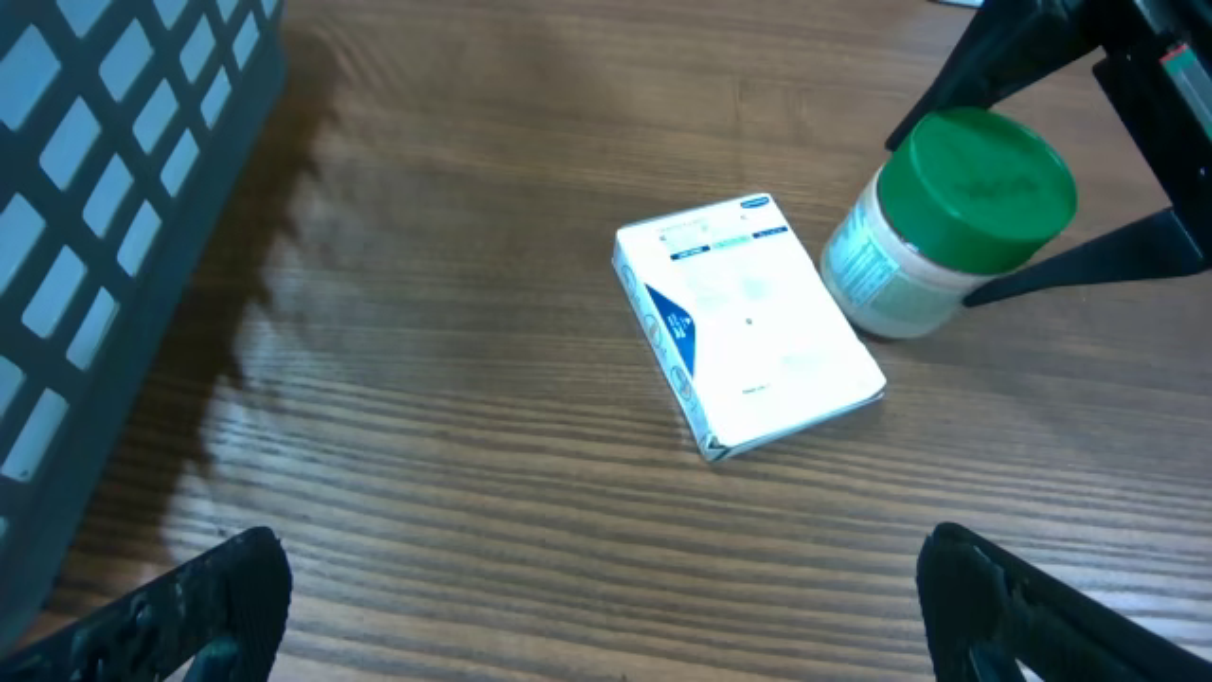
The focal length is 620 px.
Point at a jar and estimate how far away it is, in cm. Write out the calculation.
Pixel: (966, 205)
Endpoints: (884, 167), (993, 277)
Size in pixels = √((993 - 884)² + (277 - 167)²) = 155 px
Physical size ≈ 5.9 cm
Distance from the camera = focal length × physical size / size in pixels = 620 × 5.9 / 155 = 23.6 cm
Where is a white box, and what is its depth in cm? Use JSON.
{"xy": [767, 366], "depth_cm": 24.9}
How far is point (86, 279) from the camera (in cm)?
18.7
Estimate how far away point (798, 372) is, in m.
0.249
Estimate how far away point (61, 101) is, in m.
0.165
